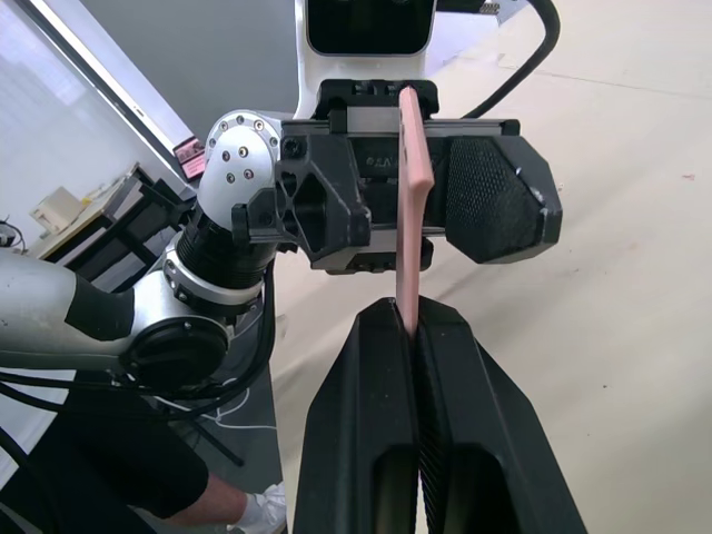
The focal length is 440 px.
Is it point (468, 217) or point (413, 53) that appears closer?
point (468, 217)

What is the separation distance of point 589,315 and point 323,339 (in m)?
0.202

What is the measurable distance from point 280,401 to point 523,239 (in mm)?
289

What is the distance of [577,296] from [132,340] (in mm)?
280

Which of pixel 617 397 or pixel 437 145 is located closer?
pixel 437 145

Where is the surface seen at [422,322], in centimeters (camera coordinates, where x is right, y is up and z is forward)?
(1.2, -1.0, 7.7)

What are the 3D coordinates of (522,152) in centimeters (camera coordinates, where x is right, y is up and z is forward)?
(3.8, 2.6, 9.9)

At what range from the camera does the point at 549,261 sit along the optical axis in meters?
0.289

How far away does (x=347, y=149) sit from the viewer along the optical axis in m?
0.118

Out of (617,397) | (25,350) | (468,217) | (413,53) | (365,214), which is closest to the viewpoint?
(365,214)

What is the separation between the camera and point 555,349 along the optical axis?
24.2 centimetres

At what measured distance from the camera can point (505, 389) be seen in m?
0.068

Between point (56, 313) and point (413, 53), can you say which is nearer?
point (413, 53)

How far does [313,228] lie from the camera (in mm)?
126

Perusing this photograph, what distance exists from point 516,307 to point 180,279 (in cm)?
21.5

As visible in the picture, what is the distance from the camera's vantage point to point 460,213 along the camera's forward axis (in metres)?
0.127

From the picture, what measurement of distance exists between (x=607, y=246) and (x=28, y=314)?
0.351m

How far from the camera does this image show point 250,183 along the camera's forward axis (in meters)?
0.239

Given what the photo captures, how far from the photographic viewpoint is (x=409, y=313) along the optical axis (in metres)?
0.079

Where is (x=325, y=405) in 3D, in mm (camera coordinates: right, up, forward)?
(-4, -21, 66)

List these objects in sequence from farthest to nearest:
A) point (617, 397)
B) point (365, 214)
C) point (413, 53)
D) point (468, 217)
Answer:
1. point (617, 397)
2. point (413, 53)
3. point (468, 217)
4. point (365, 214)

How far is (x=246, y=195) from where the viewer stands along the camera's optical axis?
243mm

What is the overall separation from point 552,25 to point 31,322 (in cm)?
30.9
